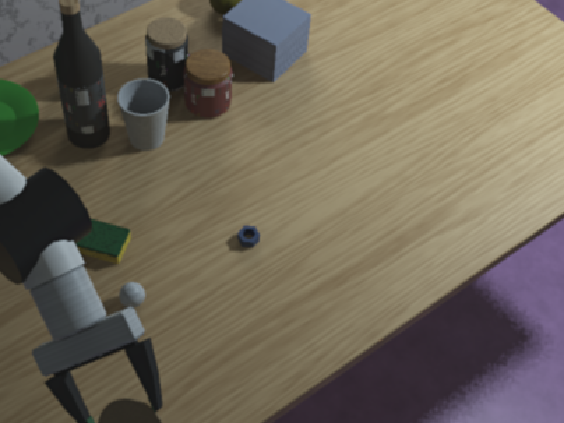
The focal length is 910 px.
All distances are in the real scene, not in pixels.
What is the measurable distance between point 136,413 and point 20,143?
0.642 m

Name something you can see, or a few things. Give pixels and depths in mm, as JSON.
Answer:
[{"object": "sponge", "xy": [105, 242], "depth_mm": 1459}, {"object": "box", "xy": [265, 34], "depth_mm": 1676}, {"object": "bottle", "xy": [80, 80], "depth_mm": 1474}]

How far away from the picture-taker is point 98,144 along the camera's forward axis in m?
1.607

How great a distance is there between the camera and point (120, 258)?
1467 millimetres

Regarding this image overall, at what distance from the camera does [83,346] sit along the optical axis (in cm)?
112.4

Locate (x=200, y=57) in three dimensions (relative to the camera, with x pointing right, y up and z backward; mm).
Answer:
(-145, 272, -1621)

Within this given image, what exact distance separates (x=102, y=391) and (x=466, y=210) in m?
0.686

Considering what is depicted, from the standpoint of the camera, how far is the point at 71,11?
1391 millimetres

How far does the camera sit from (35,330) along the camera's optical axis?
4.543ft

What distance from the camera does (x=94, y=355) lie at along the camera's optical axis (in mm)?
1123

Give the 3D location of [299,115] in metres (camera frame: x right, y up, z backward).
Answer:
(0.032, 0.178, -1.689)

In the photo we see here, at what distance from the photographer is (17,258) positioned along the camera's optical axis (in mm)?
1068

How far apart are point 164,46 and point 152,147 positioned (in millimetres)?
178

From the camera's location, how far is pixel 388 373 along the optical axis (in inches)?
85.63

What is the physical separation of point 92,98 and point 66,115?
70mm
